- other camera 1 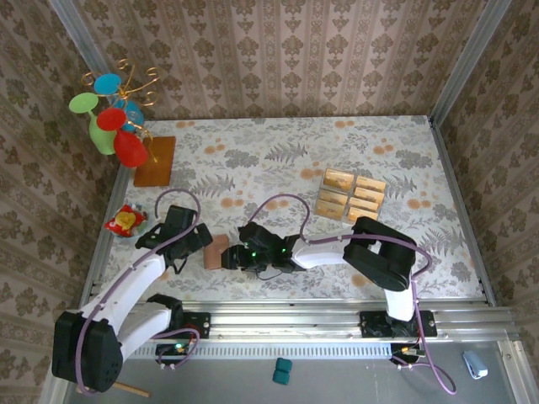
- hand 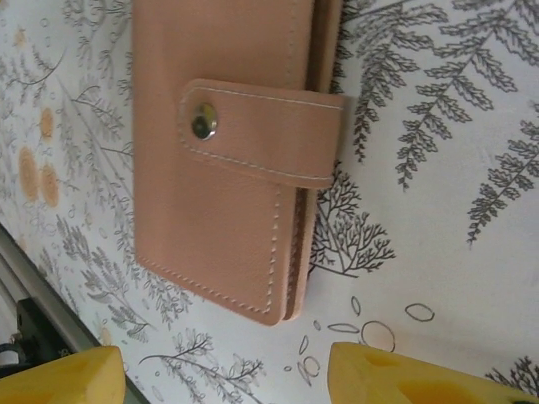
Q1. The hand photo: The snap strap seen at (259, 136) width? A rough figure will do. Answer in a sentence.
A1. The snap strap seen at (259, 136) has a width of 22mm.

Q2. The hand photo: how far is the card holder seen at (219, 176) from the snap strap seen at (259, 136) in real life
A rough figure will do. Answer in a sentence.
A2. Going straight from the snap strap seen at (259, 136) to the card holder seen at (219, 176) covers 20mm.

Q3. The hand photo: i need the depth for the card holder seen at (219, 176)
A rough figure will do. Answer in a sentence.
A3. In camera coordinates, the card holder seen at (219, 176) has a depth of 112mm.

